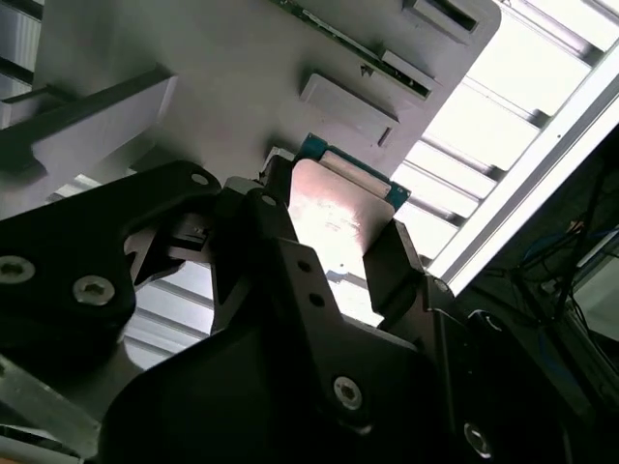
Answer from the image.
What distance is the cpu at column 339, row 213 from the camera at? Reply in plain English.
Measured from the camera, the cpu at column 339, row 213 is 145 mm away.
What distance is pixel column 225, row 329 from the camera at? Reply in plain English.
Measured from the camera, pixel column 225, row 329 is 74 mm away.
What distance is pixel column 466, row 188 from the camera at? Reply in plain English.
Measured from the camera, pixel column 466, row 188 is 254 mm away.
What distance is pixel column 524, row 267 from the camera at? Reply in plain English.
Measured from the camera, pixel column 524, row 267 is 1140 mm away.
What distance is pixel column 540, row 296 from the camera at? Reply in plain English.
Measured from the camera, pixel column 540, row 296 is 1213 mm away.
What distance is pixel column 173, row 299 from the camera at? Reply in plain English.
Measured from the camera, pixel column 173, row 299 is 319 mm away.
What's the distance to pixel column 173, row 125 from the camera position? Reply in plain English.
Looking through the camera, pixel column 173, row 125 is about 235 mm away.
